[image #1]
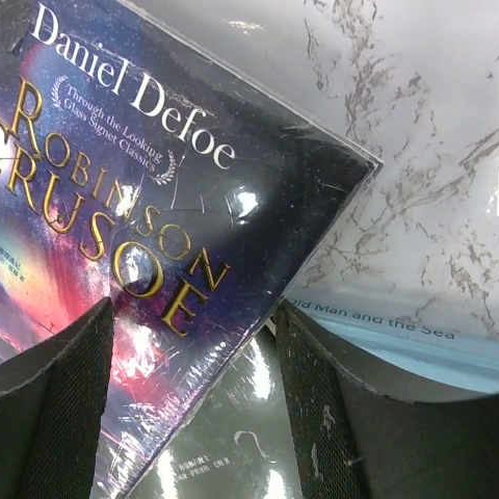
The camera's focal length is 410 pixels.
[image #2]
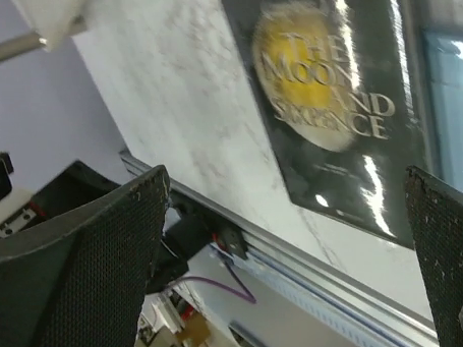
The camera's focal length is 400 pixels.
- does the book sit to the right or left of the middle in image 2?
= right
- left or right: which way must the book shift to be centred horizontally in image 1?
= right
